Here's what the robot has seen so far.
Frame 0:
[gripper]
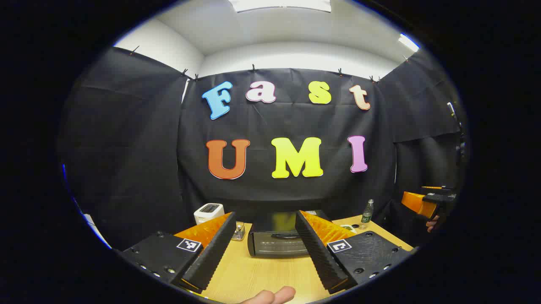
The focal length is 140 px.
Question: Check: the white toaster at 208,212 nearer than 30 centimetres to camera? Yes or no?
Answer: no

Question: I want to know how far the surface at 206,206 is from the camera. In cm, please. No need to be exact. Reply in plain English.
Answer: The surface at 206,206 sits about 67 centimetres away.

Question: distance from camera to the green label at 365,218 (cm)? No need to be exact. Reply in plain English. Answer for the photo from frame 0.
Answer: The green label at 365,218 sits about 49 centimetres away.

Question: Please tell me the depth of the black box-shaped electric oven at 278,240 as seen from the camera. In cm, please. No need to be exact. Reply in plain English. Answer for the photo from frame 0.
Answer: Its depth is about 38 centimetres.

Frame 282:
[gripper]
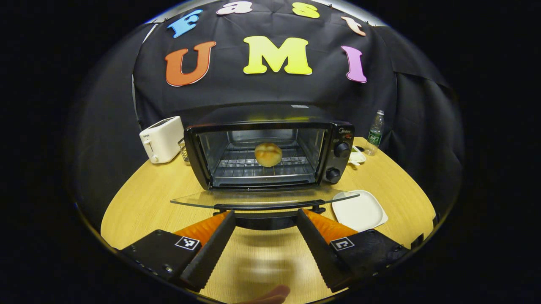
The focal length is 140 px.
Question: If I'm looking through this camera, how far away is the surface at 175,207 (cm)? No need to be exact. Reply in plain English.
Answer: Approximately 25 centimetres.

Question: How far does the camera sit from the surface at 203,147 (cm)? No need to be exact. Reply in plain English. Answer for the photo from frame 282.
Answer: That's 25 centimetres.

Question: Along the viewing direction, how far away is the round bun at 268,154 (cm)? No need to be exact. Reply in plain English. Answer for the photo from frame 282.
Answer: Depth: 30 centimetres.

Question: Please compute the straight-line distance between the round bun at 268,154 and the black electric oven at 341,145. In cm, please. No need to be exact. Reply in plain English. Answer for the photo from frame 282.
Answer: Close to 15 centimetres.

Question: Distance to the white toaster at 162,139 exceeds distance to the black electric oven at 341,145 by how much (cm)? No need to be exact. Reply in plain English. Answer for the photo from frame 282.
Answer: Around 14 centimetres deeper.

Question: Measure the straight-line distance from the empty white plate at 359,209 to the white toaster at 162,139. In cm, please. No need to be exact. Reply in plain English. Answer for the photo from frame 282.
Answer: 64 centimetres

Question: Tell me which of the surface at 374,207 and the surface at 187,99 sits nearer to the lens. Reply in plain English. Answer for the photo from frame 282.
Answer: The surface at 374,207 is in front.

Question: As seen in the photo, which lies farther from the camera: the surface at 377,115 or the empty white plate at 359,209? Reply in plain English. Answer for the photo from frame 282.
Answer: The more distant is the surface at 377,115.

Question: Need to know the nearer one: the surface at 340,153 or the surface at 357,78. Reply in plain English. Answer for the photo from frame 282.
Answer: The surface at 340,153, I think.

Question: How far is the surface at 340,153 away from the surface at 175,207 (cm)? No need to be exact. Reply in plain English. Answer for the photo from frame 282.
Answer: About 39 centimetres apart.

